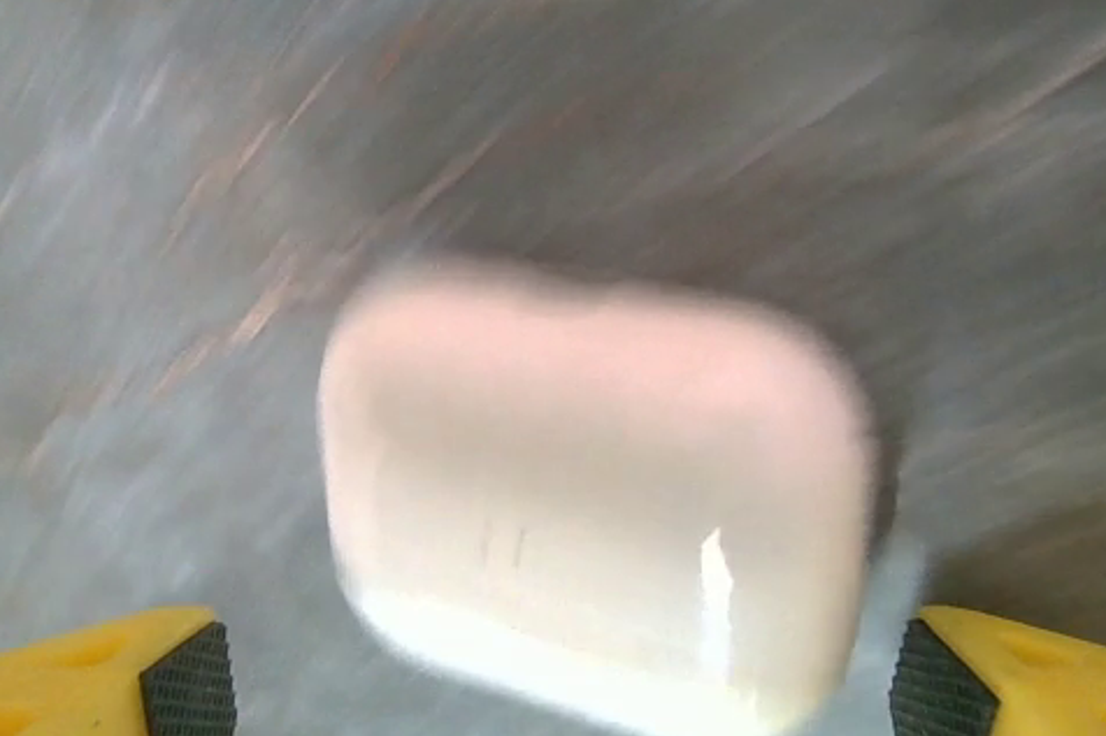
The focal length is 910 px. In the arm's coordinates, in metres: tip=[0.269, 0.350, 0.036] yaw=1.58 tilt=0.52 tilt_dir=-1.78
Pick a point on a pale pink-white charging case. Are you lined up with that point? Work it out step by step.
Pale pink-white charging case: at (595, 514)
Spot straight below the gripper: (569, 636)
Error right in the picture ≈ 0.002 m
Error up in the picture ≈ 0.014 m
Picture right, in the arm's axes = (cos(yaw), sin(yaw)) = (cos(1.58), sin(1.58)) = (-0.009, 1.000)
Picture up, in the arm's axes = (-sin(yaw), cos(yaw)) = (-1.000, -0.009)
Move = error right × picture right + error up × picture up = 0.002 × (-0.009, 1.000) + 0.014 × (-1.000, -0.009) = (-0.014, 0.002) m
New position = tip + move = (0.269, 0.350) + (-0.014, 0.002) = (0.255, 0.352) m
Length of the move = √((-0.014)² + 0.002²) = 0.014 m
Lined up (within 0.02 m)? 0.014 < 0.02, so yes
